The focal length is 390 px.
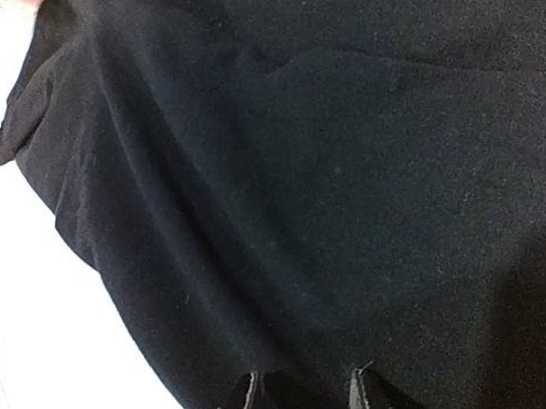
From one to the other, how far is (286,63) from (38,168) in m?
0.213

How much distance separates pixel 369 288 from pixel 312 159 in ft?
0.137

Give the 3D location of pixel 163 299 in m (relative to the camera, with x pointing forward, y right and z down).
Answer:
(0.143, -0.042, 0.036)

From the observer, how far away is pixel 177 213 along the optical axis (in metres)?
0.146

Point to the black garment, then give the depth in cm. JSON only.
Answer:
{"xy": [369, 144], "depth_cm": 10.5}

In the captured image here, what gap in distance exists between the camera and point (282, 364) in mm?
111

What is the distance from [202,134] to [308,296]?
0.070m

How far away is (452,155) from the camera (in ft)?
0.298

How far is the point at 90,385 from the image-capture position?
192mm

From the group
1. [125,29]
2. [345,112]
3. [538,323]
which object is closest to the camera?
[538,323]

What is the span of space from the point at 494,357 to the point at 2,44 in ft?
2.432

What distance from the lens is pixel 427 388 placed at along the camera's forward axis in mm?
84

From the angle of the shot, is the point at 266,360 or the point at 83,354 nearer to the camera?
the point at 266,360

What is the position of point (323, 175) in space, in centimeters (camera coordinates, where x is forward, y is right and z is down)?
(11.3, 1.5, -0.9)

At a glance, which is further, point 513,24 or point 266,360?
point 266,360

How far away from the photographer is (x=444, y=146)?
0.092 meters

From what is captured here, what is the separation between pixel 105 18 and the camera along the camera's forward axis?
0.642ft

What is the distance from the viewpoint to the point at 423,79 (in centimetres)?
9.7
